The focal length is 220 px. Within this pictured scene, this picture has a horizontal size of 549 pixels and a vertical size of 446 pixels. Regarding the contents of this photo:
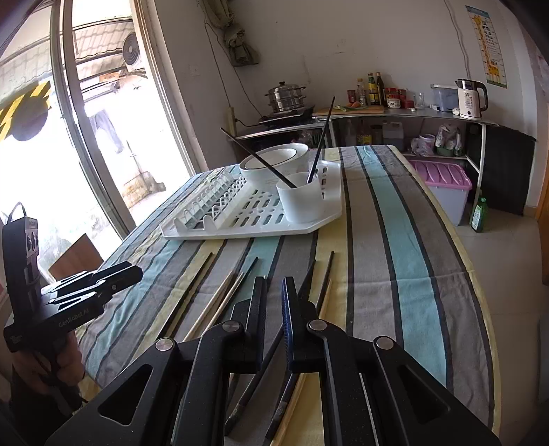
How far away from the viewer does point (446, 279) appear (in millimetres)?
186

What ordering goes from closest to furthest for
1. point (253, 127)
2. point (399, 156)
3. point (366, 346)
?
point (366, 346) → point (399, 156) → point (253, 127)

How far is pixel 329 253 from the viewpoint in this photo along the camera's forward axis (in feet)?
0.923

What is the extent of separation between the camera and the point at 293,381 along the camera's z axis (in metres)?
0.154

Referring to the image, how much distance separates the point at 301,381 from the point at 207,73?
166.2 centimetres

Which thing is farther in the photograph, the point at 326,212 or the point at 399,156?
the point at 399,156

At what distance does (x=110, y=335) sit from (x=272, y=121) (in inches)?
54.26

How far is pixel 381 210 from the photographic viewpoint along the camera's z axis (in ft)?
1.074

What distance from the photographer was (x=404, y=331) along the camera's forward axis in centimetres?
16.1

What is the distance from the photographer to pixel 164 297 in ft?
0.927

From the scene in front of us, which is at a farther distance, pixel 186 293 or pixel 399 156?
pixel 399 156

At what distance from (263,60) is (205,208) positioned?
1606mm

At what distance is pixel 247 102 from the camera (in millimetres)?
1587

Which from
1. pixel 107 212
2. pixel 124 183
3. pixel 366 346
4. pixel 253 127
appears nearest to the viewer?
pixel 366 346

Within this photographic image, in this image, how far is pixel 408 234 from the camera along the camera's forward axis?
0.867ft

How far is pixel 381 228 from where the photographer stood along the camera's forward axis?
0.959 feet

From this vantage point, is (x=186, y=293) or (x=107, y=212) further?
(x=107, y=212)

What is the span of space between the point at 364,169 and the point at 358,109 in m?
0.884

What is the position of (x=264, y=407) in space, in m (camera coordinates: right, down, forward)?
(-0.008, 0.161, 0.137)

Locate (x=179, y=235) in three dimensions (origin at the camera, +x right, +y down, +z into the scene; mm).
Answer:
(-185, 24, 394)

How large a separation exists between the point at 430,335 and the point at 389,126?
1.493m

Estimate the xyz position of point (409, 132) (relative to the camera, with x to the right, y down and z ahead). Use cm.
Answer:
(99.0, -67.3, 126.3)

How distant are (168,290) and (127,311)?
0.089 metres
